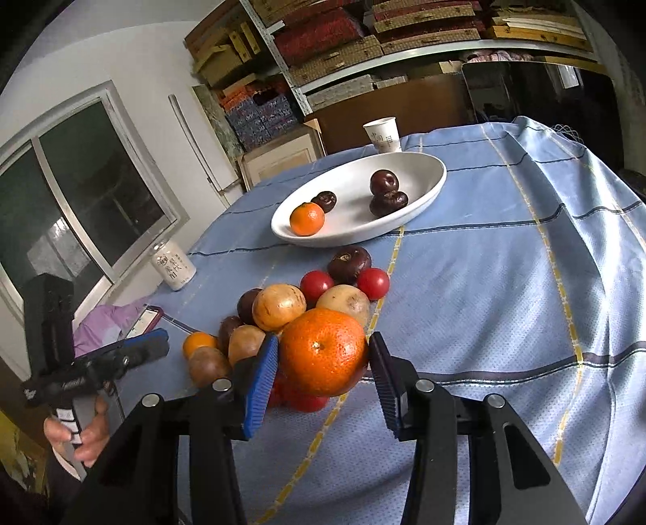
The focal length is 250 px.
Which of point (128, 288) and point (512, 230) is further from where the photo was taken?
point (128, 288)

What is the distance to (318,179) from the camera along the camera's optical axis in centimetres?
42.5

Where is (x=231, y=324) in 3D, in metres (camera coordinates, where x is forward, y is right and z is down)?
(0.215, -0.086, 0.045)

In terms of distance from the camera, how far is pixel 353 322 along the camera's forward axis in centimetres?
12.4

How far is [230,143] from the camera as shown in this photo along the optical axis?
1527mm

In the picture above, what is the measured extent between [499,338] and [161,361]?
371 millimetres

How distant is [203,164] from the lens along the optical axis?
138.1 cm

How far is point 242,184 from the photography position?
1.664m

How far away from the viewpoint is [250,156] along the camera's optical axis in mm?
1504

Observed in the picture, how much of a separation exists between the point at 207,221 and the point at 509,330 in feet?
5.375

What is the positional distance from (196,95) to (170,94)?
20.0 centimetres

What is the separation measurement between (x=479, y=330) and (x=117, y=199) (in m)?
1.647

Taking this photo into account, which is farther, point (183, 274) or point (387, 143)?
point (387, 143)

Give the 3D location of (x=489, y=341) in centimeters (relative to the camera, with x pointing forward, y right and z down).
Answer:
(13.4, 10.9, 4.4)

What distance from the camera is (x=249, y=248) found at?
1.323ft

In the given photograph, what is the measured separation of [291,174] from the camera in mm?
696

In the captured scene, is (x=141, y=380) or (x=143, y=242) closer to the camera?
(x=141, y=380)

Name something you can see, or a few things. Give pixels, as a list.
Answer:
- white oval bowl (424, 194)
